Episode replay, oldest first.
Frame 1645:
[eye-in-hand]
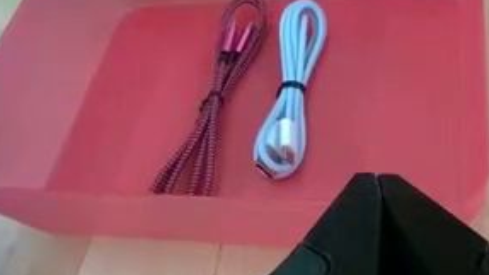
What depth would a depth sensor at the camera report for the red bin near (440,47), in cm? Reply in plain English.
The camera depth at the red bin near (440,47) is 29.9cm.
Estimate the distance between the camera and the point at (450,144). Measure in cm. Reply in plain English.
As far as I can tell, the point at (450,144) is 26.7cm from the camera.
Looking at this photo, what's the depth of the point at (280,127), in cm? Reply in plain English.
The depth of the point at (280,127) is 28.4cm.
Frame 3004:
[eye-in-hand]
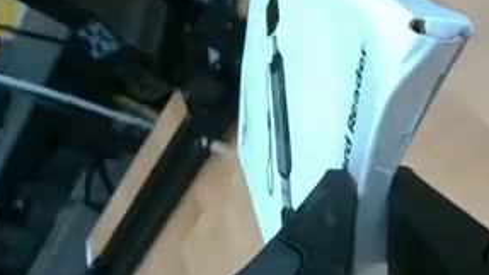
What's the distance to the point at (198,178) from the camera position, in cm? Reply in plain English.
Measured from the camera, the point at (198,178) is 65.9cm away.
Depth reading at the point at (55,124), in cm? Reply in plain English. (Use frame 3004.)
From where the picture was taken, the point at (55,124) is about 94.9cm away.
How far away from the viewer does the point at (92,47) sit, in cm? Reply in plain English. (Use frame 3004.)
The point at (92,47) has a depth from the camera of 53.9cm.
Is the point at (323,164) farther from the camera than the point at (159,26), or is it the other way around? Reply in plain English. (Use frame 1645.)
Between the point at (159,26) and the point at (323,164), the one that lies farther from the camera is the point at (159,26).
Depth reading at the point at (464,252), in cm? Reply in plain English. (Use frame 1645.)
The camera sees the point at (464,252) at a depth of 6.9cm.
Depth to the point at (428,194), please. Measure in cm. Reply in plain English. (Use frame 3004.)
The point at (428,194) sits 9.1cm from the camera.
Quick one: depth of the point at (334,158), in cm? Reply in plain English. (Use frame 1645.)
The photo places the point at (334,158) at a depth of 28.3cm.
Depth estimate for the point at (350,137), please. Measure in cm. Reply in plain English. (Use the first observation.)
The distance between the lens and the point at (350,137) is 28.7cm.
